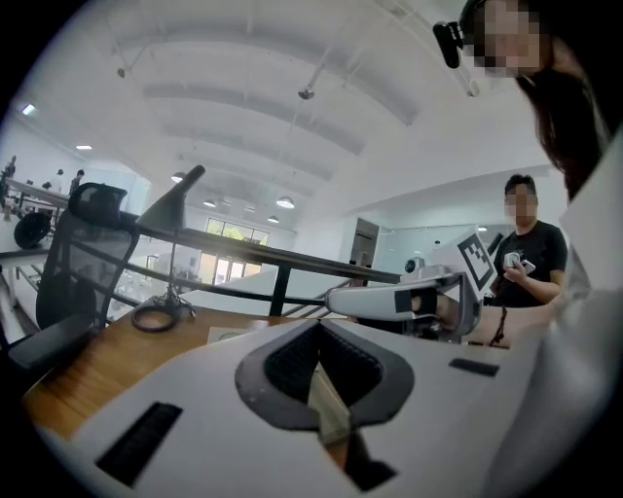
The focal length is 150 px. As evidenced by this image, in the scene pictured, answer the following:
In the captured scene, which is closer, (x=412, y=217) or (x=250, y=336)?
(x=250, y=336)

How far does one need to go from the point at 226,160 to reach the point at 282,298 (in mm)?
4911

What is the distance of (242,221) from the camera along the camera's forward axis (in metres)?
5.375

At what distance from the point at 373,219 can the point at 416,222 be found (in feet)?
3.591

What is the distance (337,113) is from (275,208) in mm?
3993

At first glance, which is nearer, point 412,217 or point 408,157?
point 408,157

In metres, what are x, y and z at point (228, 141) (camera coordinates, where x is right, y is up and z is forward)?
(-2.203, 2.793, 2.987)

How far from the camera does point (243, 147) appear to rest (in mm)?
3219

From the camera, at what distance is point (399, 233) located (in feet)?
12.248

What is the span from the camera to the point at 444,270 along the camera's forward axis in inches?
4.40

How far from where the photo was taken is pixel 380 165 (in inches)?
93.32

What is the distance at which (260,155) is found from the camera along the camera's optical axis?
3456mm

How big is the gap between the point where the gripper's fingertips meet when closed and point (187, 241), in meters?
0.639

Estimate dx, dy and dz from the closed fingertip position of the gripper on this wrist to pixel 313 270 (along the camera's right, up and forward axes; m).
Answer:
(-0.005, -0.054, 0.601)

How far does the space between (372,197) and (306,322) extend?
2789 millimetres

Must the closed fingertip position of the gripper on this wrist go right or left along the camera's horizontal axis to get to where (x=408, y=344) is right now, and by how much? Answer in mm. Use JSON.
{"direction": "right", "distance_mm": 42}

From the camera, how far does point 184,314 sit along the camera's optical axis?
1.201 feet

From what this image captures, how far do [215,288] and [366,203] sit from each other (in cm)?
270.0

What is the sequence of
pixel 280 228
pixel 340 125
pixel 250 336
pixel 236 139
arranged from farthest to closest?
pixel 280 228 → pixel 236 139 → pixel 340 125 → pixel 250 336

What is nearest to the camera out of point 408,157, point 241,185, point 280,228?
point 408,157

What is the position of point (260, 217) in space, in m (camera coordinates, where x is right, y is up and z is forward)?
(-2.074, 1.242, 5.501)

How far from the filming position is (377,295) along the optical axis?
98mm

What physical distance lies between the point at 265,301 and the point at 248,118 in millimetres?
3708

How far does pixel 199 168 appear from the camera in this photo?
1.287ft

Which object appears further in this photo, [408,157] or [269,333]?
[408,157]

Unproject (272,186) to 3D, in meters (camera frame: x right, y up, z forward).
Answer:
(-1.456, 2.221, 4.852)

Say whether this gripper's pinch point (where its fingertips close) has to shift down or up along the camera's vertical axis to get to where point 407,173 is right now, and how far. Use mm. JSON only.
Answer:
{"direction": "up", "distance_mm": 1175}
